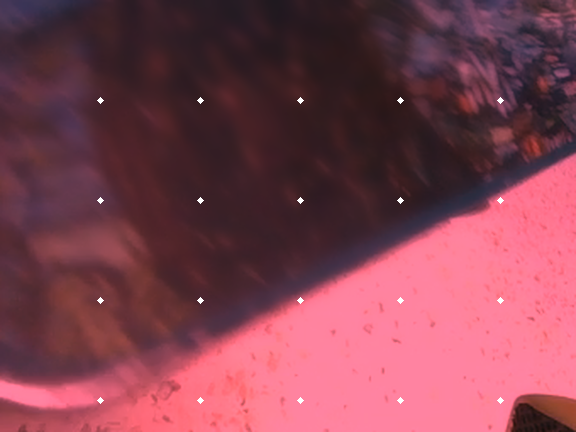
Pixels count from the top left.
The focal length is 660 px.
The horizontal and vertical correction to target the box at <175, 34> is zero centimetres to the left and six centimetres up.
